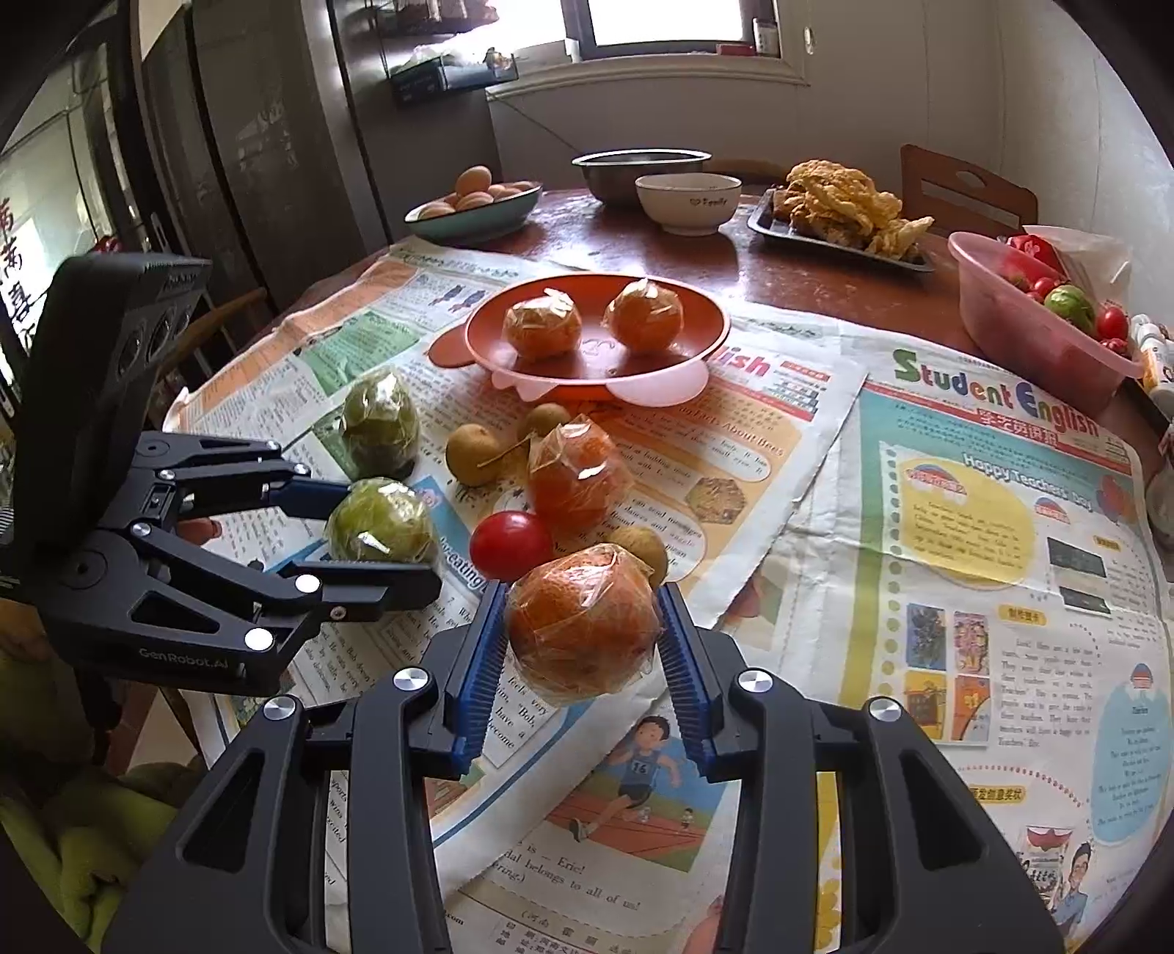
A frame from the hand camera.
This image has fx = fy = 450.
**Question:** Taking x to grow rightward, would the offset dx = x_object - x_centre for the green fruit at (381, 521) be positive or negative?
**Answer:** negative

**Question:** Which side of the orange at (580, 617), left or right in the camera view, faces away from the green fruit at (381, 521)?
**Answer:** right

**Question:** Lowering the maximum range of a depth filter until one of the orange at (580, 617) or the green fruit at (381, 521) is dropped, which goes first?
**Answer:** the green fruit

